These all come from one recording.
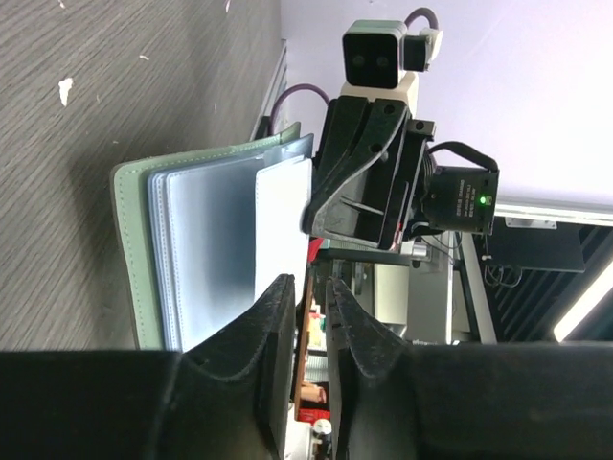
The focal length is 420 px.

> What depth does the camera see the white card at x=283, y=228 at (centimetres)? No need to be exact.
Roughly 20 cm from the viewpoint.
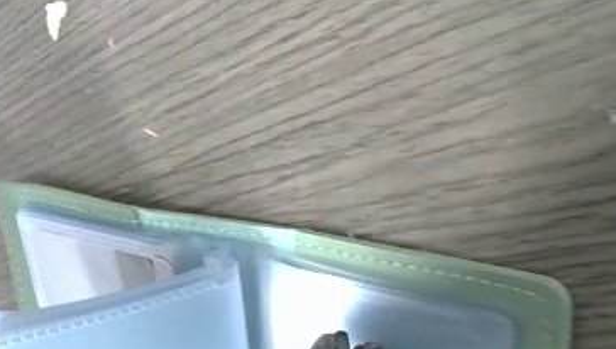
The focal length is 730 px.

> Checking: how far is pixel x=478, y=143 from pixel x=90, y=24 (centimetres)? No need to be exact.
approx 10 cm
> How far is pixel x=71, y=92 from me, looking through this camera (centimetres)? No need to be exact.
The camera is 19 cm from pixel x=71, y=92.
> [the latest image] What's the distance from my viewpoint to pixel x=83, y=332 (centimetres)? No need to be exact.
Depth: 14 cm.
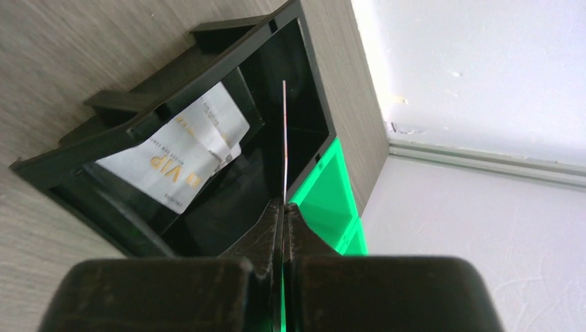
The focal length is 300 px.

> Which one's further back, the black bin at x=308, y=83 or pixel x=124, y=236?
The black bin at x=308, y=83 is farther.
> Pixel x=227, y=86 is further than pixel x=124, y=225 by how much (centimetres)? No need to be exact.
Just about 9 cm.
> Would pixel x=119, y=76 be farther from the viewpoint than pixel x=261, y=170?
no
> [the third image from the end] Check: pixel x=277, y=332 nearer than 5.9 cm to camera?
no
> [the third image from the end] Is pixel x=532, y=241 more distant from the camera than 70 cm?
yes
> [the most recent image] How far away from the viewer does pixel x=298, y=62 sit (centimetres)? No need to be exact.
Around 22 cm.
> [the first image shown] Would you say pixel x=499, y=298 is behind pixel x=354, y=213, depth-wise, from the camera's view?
yes
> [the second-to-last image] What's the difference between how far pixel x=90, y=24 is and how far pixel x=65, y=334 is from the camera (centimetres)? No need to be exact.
Just about 4 cm.
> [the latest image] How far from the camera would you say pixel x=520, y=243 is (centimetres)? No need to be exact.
Depth: 46 cm.
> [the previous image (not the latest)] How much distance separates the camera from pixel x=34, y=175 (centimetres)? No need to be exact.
That's 21 cm.
